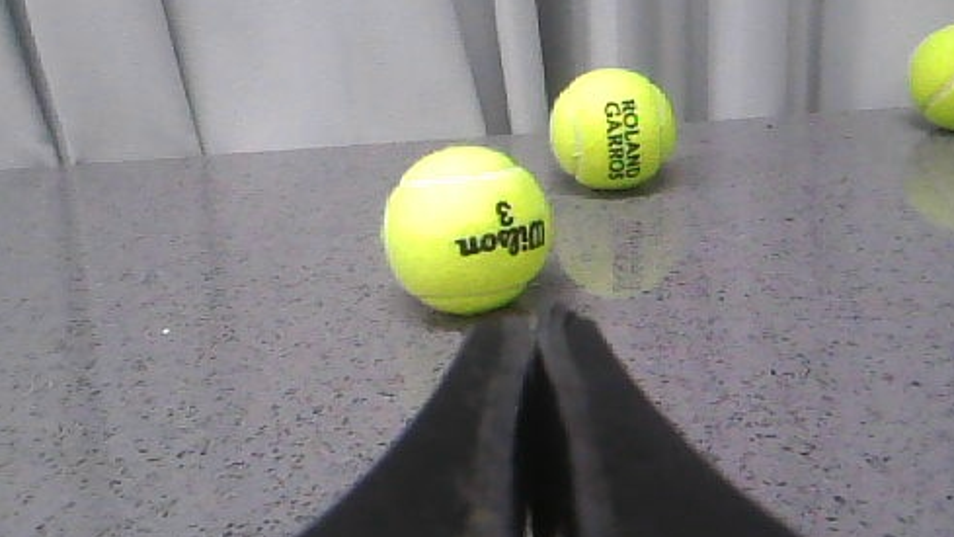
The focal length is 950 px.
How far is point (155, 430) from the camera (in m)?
0.327
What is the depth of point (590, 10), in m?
0.657
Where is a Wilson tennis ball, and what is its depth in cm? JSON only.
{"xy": [465, 223], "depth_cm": 36.1}
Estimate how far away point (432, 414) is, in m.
0.092
